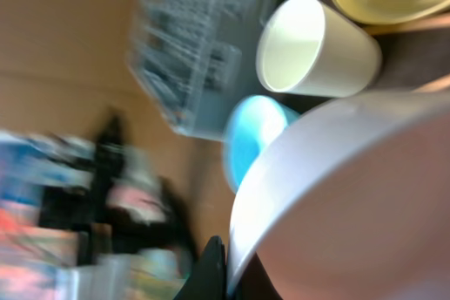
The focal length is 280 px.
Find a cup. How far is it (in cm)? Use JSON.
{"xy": [318, 53], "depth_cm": 20.0}
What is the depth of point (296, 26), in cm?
24.4
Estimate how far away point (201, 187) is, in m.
0.547
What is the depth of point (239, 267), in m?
0.069
